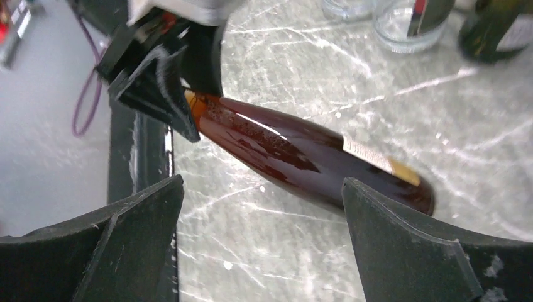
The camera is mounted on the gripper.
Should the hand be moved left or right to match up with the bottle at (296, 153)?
right
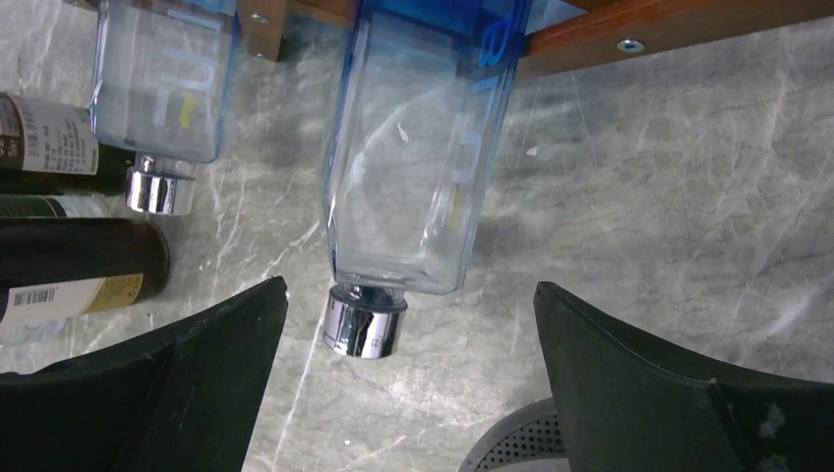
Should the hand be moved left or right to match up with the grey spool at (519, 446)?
right
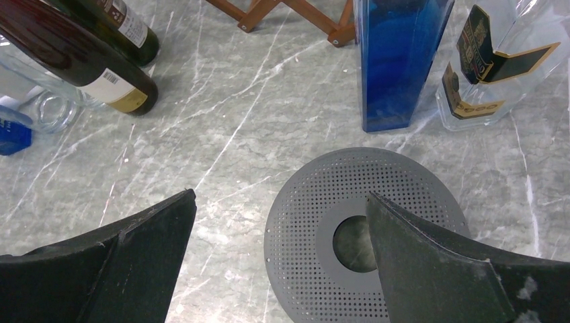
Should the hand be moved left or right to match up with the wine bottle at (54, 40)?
left
